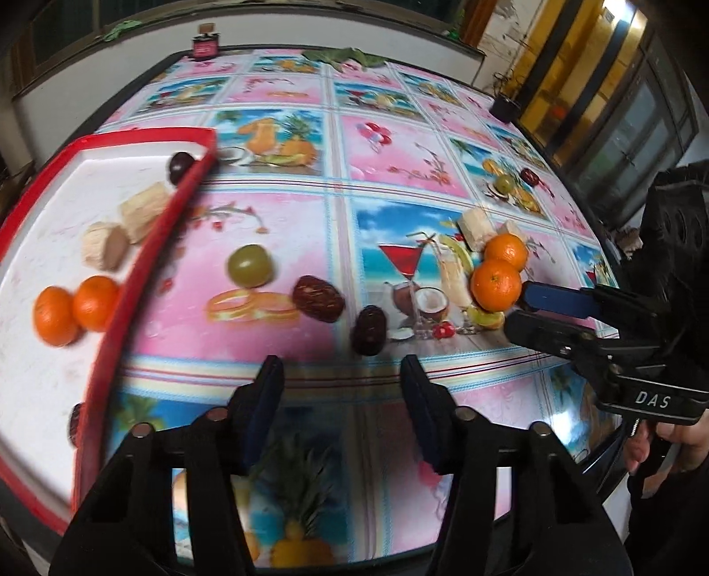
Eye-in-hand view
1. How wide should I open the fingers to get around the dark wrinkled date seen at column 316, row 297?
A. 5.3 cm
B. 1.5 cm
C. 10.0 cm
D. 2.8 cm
D. 2.8 cm
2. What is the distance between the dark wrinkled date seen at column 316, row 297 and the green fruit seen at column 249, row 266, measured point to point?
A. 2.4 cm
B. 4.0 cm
B. 4.0 cm
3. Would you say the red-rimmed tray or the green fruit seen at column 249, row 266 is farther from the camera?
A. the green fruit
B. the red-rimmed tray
B. the red-rimmed tray
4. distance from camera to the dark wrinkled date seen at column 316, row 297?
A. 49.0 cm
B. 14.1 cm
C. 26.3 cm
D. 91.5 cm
B. 14.1 cm
